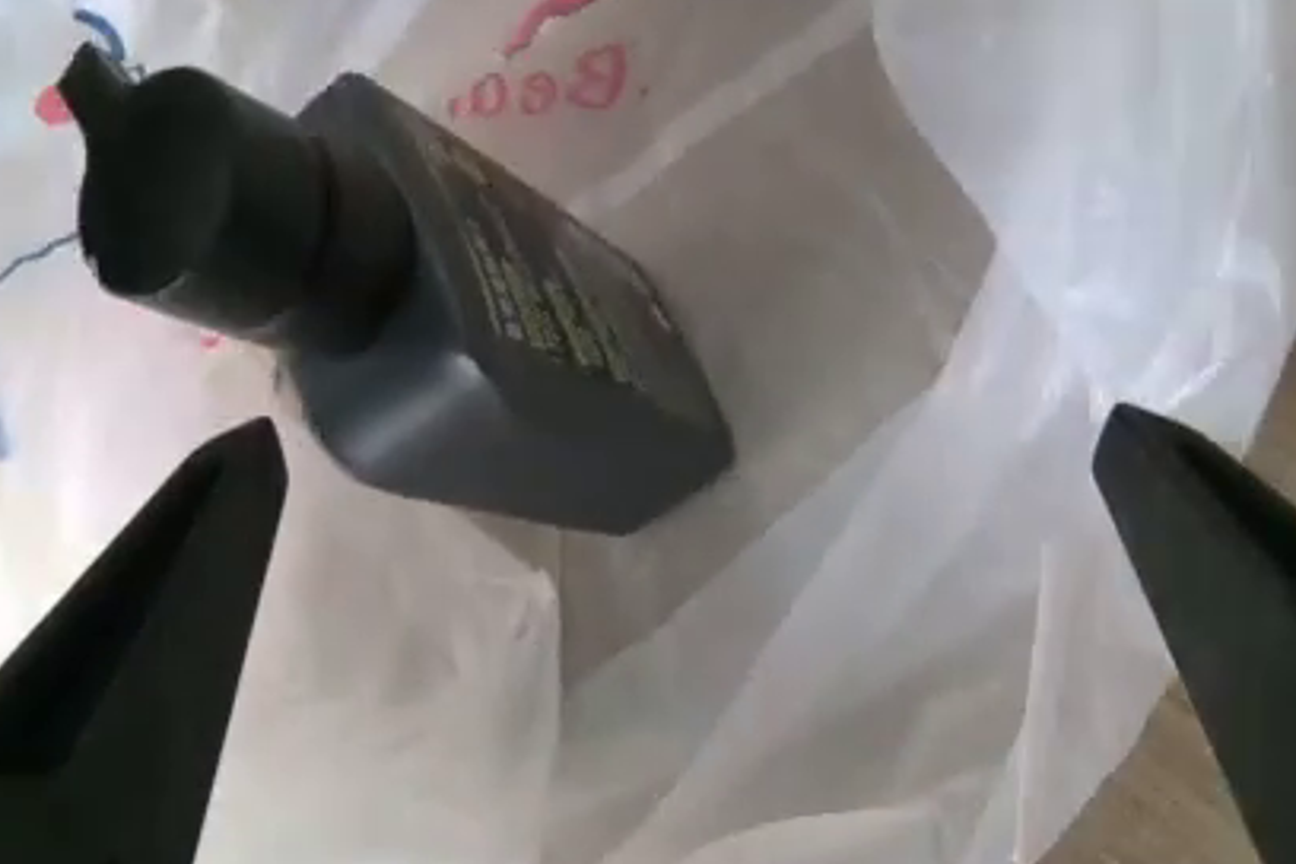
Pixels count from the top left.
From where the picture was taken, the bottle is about 14.0cm away.
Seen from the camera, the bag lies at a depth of 20.4cm.
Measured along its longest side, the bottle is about 13.2cm.
